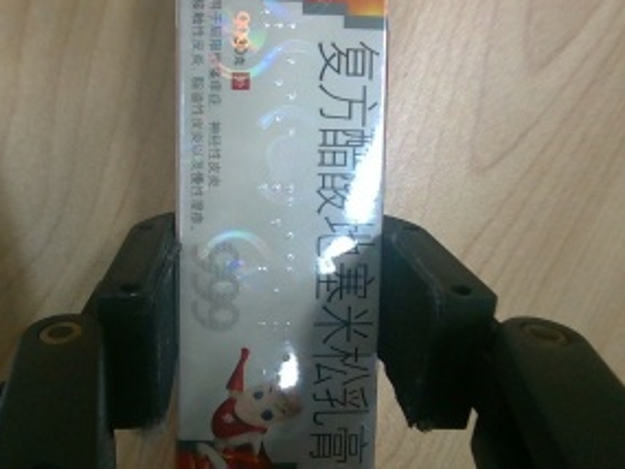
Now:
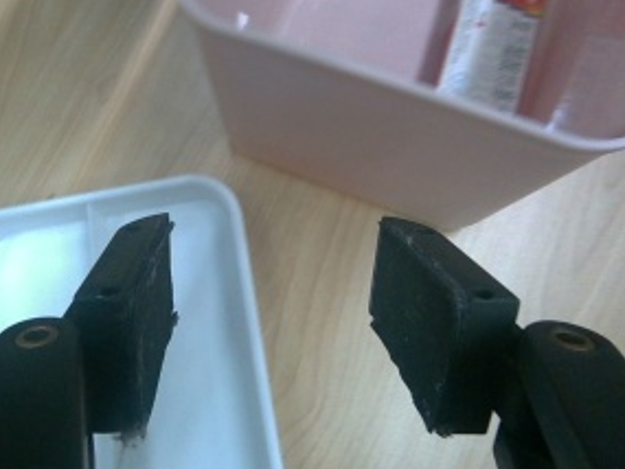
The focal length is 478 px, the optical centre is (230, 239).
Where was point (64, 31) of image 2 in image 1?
out of view
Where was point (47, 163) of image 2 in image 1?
out of view
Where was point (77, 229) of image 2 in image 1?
out of view
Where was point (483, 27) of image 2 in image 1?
out of view
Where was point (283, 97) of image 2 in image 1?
out of view
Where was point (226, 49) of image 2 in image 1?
out of view
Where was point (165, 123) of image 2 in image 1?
out of view
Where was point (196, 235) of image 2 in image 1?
out of view
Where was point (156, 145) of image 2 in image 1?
out of view
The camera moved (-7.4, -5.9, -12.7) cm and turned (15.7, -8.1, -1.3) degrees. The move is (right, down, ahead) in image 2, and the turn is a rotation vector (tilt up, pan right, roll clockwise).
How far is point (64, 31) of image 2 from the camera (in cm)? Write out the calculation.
Match in image 1: out of view, so can't triangulate
Estimated depth ≈ 30.7 cm
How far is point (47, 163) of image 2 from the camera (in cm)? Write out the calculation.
Match in image 1: out of view, so can't triangulate
Estimated depth ≈ 28.9 cm
